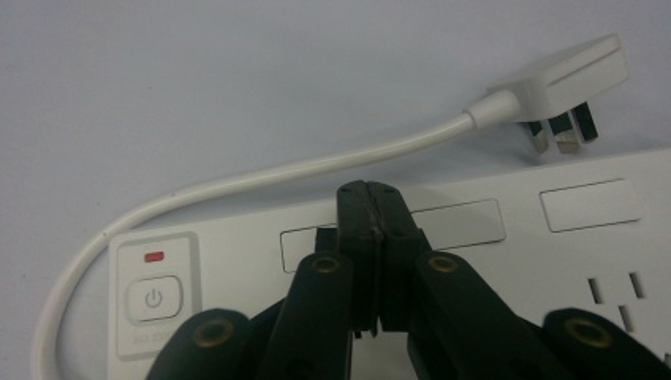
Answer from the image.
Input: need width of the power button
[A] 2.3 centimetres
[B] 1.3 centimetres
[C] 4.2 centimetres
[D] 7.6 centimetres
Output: [B] 1.3 centimetres
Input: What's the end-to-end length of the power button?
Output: 1.8 centimetres
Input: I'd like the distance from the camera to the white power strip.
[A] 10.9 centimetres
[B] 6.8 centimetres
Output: [A] 10.9 centimetres
